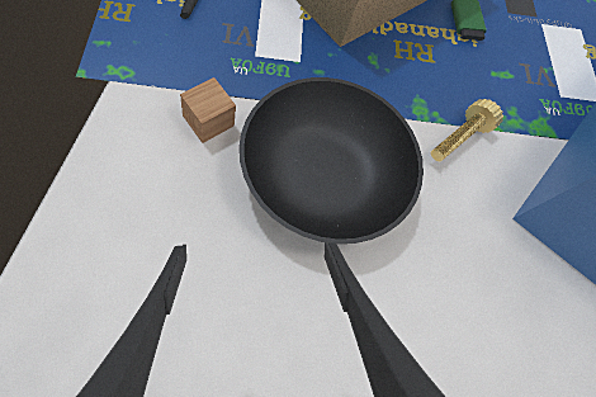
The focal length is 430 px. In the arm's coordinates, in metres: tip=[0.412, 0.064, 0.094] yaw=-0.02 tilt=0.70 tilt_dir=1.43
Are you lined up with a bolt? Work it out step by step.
Bolt: pixel (478, 119)
Spot straight below the gripper: (236, 302)
Offset right in the picture: about 0.174 m
Offset up in the picture: about 0.123 m
Picture right, in the arm's axes = (cos(yaw), sin(yaw)) = (cos(-0.02), sin(-0.02)) = (1.000, -0.020)
Picture up, in the arm's axes = (-sin(yaw), cos(yaw)) = (0.020, 1.000)
Move = offset right * picture right + offset up * picture up = 0.174 * (1.000, -0.020) + 0.123 * (0.020, 1.000) = (0.176, 0.120) m
Goal = tip + move = (0.412, 0.064) + (0.176, 0.120) = (0.588, 0.184) m
Length of the move = sqrt(0.176^2 + 0.120^2) = 0.213 m
Lined up (within 0.02 m)? 0.213 >= 0.02, so no
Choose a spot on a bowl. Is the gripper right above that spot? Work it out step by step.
Bowl: pixel (331, 160)
Spot straight below the gripper: (236, 302)
Offset right in the picture: about 0.066 m
Offset up in the picture: about 0.094 m
Picture right, in the arm's axes = (cos(yaw), sin(yaw)) = (cos(-0.02), sin(-0.02)) = (1.000, -0.020)
Picture up, in the arm's axes = (-sin(yaw), cos(yaw)) = (0.020, 1.000)
Move = offset right * picture right + offset up * picture up = 0.066 * (1.000, -0.020) + 0.094 * (0.020, 1.000) = (0.068, 0.093) m
Goal = tip + move = (0.412, 0.064) + (0.068, 0.093) = (0.480, 0.157) m
Length of the move = sqrt(0.068^2 + 0.093^2) = 0.115 m
Lined up (within 0.02 m)? 0.115 >= 0.02, so no
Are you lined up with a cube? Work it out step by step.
Cube: pixel (208, 109)
Spot straight below the gripper: (236, 302)
Offset right in the picture: about -0.019 m
Offset up in the picture: about 0.118 m
Picture right, in the arm's axes = (cos(yaw), sin(yaw)) = (cos(-0.02), sin(-0.02)) = (1.000, -0.020)
Picture up, in the arm's axes = (-sin(yaw), cos(yaw)) = (0.020, 1.000)
Move = offset right * picture right + offset up * picture up = -0.019 * (1.000, -0.020) + 0.118 * (0.020, 1.000) = (-0.017, 0.118) m
Goal = tip + move = (0.412, 0.064) + (-0.017, 0.118) = (0.395, 0.182) m
Length of the move = sqrt((-0.017)^2 + 0.118^2) = 0.119 m
Lined up (within 0.02 m)? 0.119 >= 0.02, so no
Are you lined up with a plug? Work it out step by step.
Plug: pixel (468, 18)
Spot straight below the gripper: (236, 302)
Offset right in the picture: about 0.196 m
Offset up in the picture: about 0.229 m
Picture right, in the arm's axes = (cos(yaw), sin(yaw)) = (cos(-0.02), sin(-0.02)) = (1.000, -0.020)
Picture up, in the arm's axes = (-sin(yaw), cos(yaw)) = (0.020, 1.000)
Move = offset right * picture right + offset up * picture up = 0.196 * (1.000, -0.020) + 0.229 * (0.020, 1.000) = (0.201, 0.225) m
Goal = tip + move = (0.412, 0.064) + (0.201, 0.225) = (0.613, 0.289) m
Length of the move = sqrt(0.201^2 + 0.225^2) = 0.302 m
Lined up (within 0.02 m)? 0.302 >= 0.02, so no
